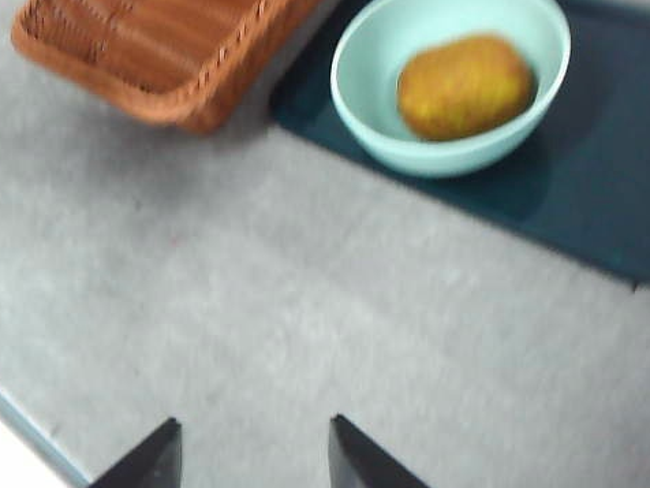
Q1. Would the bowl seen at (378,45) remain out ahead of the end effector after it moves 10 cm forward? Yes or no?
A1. yes

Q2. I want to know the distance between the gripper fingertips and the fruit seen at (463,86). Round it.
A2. 11 in

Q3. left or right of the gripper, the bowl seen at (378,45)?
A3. right

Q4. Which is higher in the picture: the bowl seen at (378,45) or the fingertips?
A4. the bowl seen at (378,45)

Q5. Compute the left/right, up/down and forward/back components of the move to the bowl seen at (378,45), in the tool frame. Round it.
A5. right: 3 in, up: 3 in, forward: 12 in

